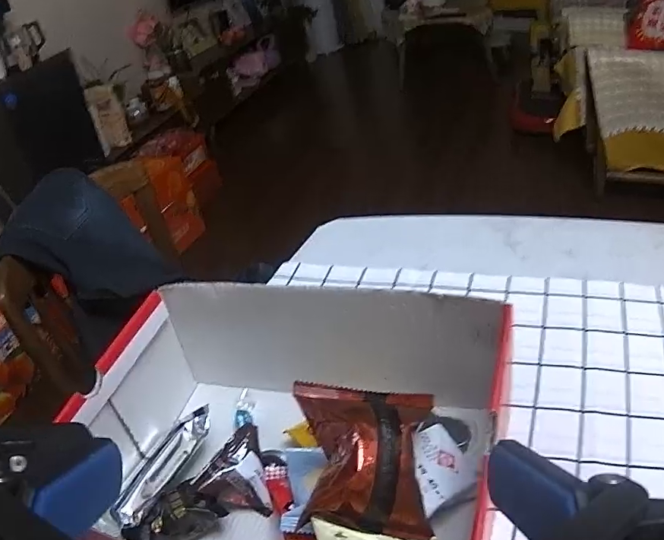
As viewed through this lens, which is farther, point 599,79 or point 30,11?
point 30,11

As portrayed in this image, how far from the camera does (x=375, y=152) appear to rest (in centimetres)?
268.3

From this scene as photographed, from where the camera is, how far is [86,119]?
2.23m

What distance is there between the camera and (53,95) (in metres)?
2.02

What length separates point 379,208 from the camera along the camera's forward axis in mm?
2241

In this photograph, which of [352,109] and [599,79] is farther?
[352,109]

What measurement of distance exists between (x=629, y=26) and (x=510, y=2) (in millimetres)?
2195

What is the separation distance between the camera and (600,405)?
1.325ft

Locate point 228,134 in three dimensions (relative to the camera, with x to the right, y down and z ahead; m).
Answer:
(-0.619, -0.824, 3.321)

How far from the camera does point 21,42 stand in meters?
1.90

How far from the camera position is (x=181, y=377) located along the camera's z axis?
485 mm

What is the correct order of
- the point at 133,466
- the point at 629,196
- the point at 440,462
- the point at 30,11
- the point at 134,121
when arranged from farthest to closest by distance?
the point at 134,121, the point at 30,11, the point at 629,196, the point at 133,466, the point at 440,462

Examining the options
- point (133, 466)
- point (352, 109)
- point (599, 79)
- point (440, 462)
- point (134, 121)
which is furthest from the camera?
point (352, 109)

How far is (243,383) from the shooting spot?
490 millimetres

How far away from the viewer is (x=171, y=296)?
0.46m

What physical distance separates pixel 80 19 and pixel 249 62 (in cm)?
132.2

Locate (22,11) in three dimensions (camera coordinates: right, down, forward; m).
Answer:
(-1.435, -1.251, 2.188)

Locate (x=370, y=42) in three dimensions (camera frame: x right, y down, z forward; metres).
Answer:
(0.343, -1.980, 4.647)

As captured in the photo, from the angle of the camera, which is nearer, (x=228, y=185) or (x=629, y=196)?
(x=629, y=196)

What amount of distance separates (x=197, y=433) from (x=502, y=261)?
354mm

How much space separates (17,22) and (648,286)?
2713 mm

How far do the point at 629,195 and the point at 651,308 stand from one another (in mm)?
1698

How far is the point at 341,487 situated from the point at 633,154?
1961mm
